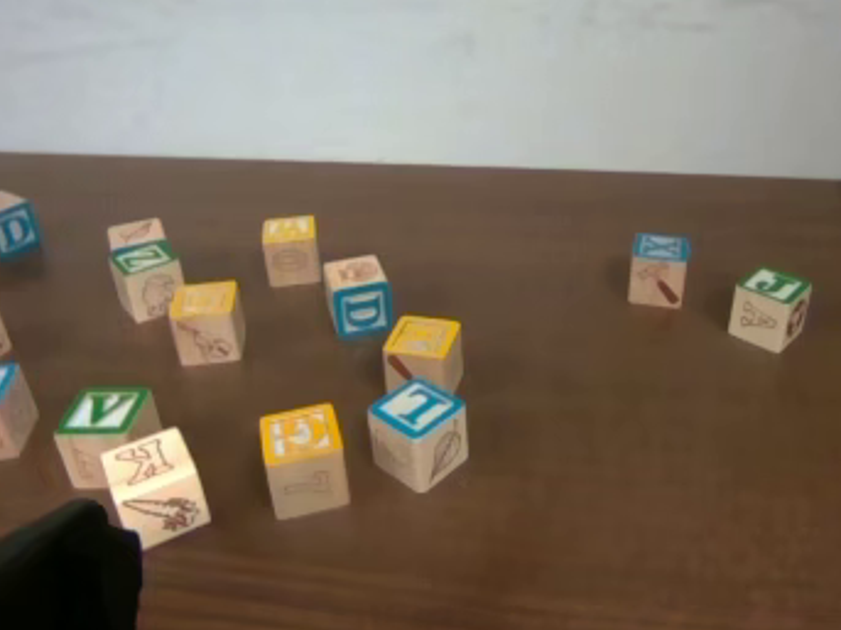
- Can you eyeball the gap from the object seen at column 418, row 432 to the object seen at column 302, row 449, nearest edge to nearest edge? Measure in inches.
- 0.5 inches
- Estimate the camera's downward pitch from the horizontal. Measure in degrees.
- 33°
